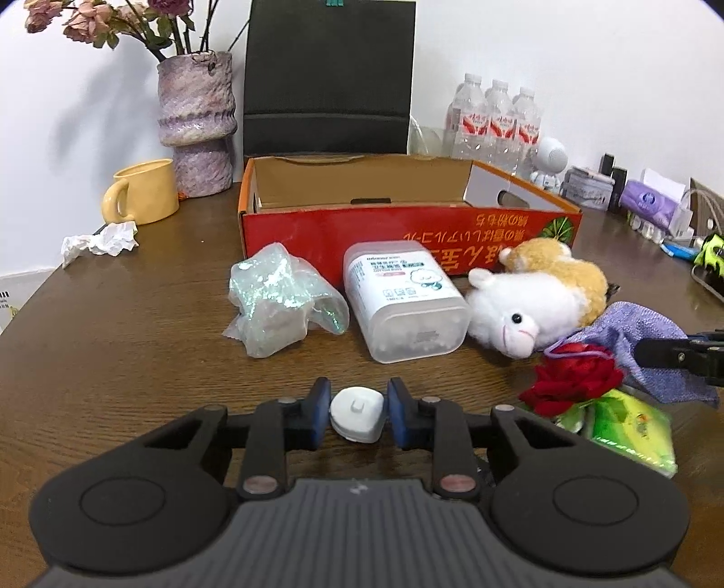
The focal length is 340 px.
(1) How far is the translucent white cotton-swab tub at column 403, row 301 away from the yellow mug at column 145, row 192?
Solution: Close to 392 millimetres.
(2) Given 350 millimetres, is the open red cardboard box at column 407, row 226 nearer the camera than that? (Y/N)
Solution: Y
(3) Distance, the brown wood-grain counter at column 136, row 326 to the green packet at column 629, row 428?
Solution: About 337 millimetres, straight-line.
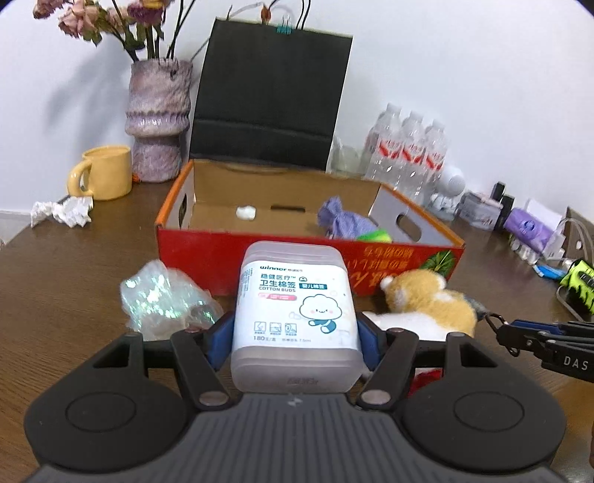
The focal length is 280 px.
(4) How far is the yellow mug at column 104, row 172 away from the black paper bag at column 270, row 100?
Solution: Close to 308 millimetres.
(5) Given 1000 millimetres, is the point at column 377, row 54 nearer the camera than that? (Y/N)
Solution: Y
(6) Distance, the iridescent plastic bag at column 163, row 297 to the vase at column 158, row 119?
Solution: About 395 millimetres, straight-line.
